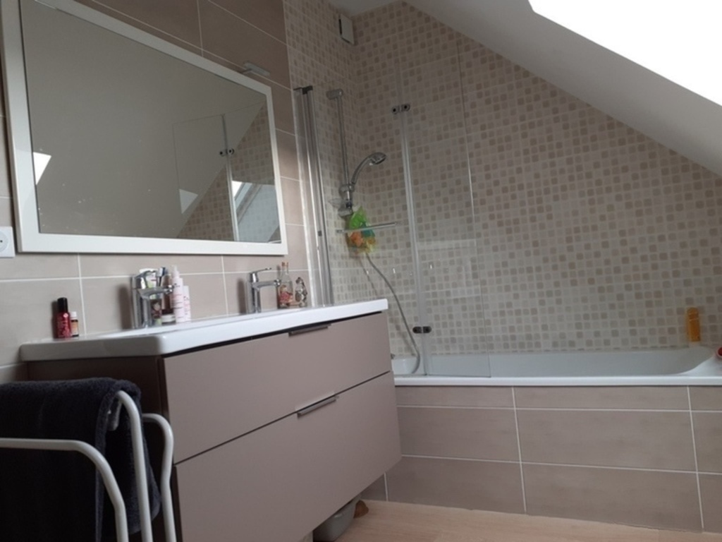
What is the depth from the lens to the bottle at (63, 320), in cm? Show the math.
Opposite edges: (63, 297), (63, 338)
Real size across the view: about 10.9 cm
Size in pixels = 338 - 297 = 41 px
Focal length: about 560 px
Distance from the camera = focal length * real size / size in pixels = 560 * 10.9 / 41 = 148.9 cm
